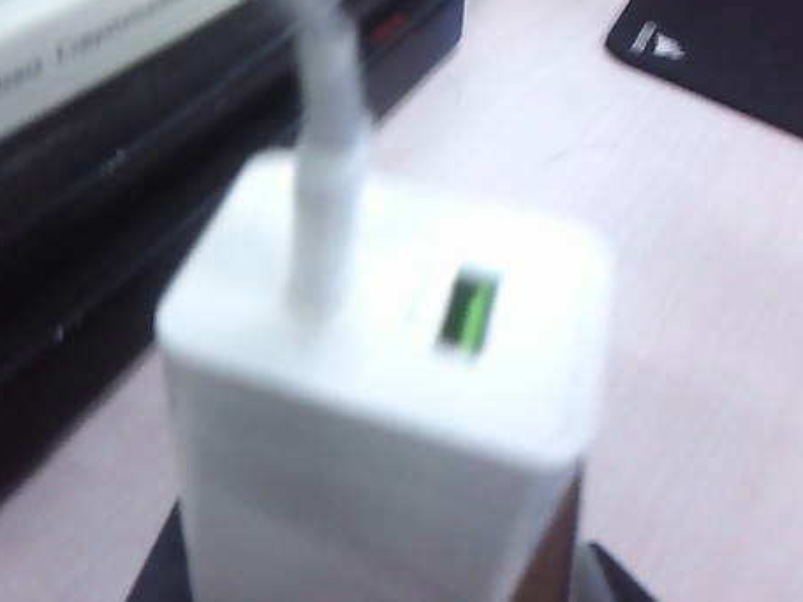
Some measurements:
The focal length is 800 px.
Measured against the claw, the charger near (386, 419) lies right.
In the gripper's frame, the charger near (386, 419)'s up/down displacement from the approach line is 0.03 meters up.
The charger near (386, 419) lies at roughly 0.07 meters from the camera.
